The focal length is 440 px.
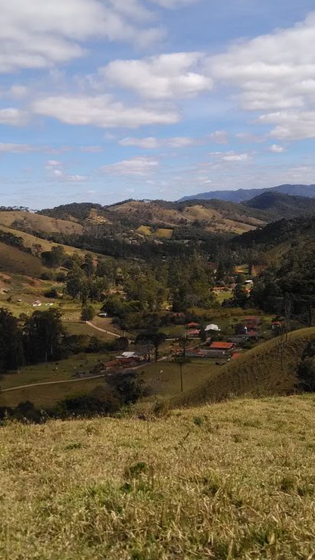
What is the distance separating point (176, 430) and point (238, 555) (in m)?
7.68

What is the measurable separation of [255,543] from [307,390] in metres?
25.0

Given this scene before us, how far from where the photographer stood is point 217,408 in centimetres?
1684

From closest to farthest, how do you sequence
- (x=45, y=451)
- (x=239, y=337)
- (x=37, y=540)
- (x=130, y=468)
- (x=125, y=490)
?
1. (x=37, y=540)
2. (x=125, y=490)
3. (x=130, y=468)
4. (x=45, y=451)
5. (x=239, y=337)

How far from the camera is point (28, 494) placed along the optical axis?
5433 millimetres

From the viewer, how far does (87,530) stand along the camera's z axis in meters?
4.33

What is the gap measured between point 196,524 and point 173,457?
10.4 feet

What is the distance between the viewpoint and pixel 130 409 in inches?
680

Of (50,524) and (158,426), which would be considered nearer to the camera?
(50,524)

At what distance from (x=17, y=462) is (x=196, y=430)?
217 inches

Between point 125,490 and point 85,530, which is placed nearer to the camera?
point 85,530

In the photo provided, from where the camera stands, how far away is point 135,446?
29.3 ft

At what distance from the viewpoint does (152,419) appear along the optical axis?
13420 millimetres

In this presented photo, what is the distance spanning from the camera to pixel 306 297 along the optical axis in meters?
74.0

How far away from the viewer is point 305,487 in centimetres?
577

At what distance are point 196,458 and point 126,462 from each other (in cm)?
118

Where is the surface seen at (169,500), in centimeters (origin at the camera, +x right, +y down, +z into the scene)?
(14, 243, 483)

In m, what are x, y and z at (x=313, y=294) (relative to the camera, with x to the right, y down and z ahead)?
(26.25, 2.63, 74.54)

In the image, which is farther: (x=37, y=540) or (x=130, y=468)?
(x=130, y=468)

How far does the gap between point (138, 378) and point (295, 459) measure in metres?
51.2

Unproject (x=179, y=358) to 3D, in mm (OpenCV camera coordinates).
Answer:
(3559, 12754, 70431)

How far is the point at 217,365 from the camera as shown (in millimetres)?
63323

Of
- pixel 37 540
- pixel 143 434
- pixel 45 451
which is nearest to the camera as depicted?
pixel 37 540
